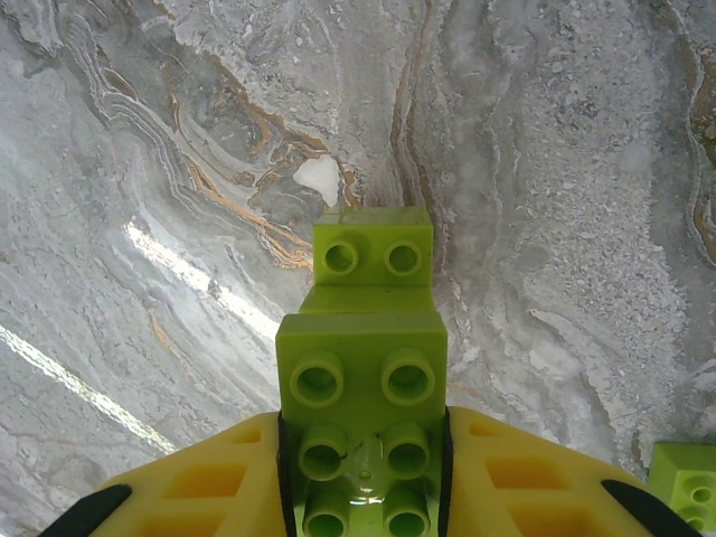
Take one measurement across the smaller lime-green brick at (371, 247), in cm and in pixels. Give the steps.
True size ≈ 3.0 cm
Endpoints: (313, 247), (432, 247)
Size in the image = 432 − 313 = 119 px
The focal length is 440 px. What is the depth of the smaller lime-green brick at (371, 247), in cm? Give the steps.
Distance = focal length × true size ÷ size in the image = 440 × 3.0 ÷ 119 = 11.1 cm
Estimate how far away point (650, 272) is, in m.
0.184
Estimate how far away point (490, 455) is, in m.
0.070
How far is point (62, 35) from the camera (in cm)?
18.1
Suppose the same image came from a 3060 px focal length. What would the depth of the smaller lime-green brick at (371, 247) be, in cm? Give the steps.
Distance = focal length × true size ÷ size in the image = 3060 × 3.0 ÷ 119 = 77.1 cm
